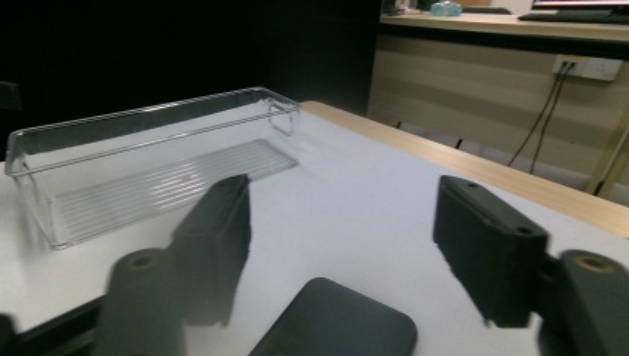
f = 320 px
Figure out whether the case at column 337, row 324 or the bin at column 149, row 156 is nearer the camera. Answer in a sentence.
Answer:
In this photo, of the bin at column 149, row 156 and the case at column 337, row 324, the one closer to the camera is the case.
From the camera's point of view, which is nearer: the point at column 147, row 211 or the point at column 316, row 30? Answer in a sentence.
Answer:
Depth-wise, of the point at column 147, row 211 and the point at column 316, row 30, the nearer is the point at column 147, row 211.
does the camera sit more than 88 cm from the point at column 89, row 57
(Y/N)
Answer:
N
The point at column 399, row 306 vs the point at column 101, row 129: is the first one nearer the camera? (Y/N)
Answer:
Y
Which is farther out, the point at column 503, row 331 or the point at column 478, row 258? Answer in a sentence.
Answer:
Looking at the point at column 503, row 331 and the point at column 478, row 258, the one further back is the point at column 503, row 331.
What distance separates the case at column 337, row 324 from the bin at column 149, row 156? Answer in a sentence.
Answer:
The direct distance between the case at column 337, row 324 and the bin at column 149, row 156 works out to 21.1 cm.
